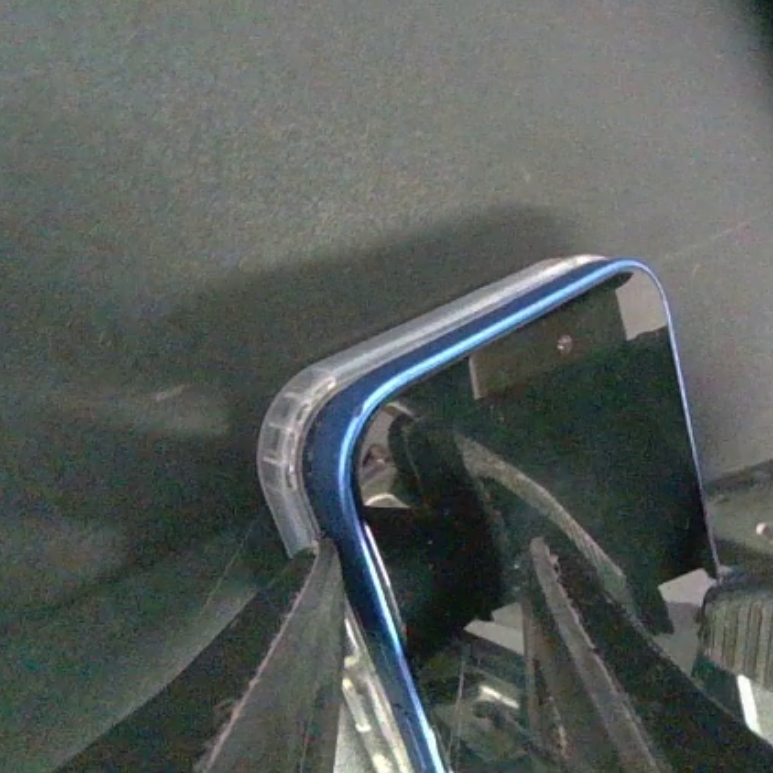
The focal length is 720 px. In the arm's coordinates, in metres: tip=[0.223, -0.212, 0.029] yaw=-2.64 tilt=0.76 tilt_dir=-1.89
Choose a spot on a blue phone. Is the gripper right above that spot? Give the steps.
Blue phone: pixel (511, 356)
Going straight down, the gripper lands at: (435, 588)
Error right in the image: about 0.014 m
Error up in the image: about 0.031 m
Image right, in the arm's axes = (cos(yaw), sin(yaw)) = (cos(-2.64), sin(-2.64)) = (-0.877, -0.481)
Image up, in the arm's axes = (-sin(yaw), cos(yaw)) = (0.481, -0.877)
Move = error right * image right + error up * image up = 0.014 * (-0.877, -0.481) + 0.031 * (0.481, -0.877) = (0.003, -0.034) m
Target = tip + move = (0.223, -0.212) + (0.003, -0.034) = (0.226, -0.246) m
Length of the move = sqrt(0.003^2 + (-0.034)^2) = 0.034 m
Lined up (within 0.02 m)? 0.034 >= 0.02, so no
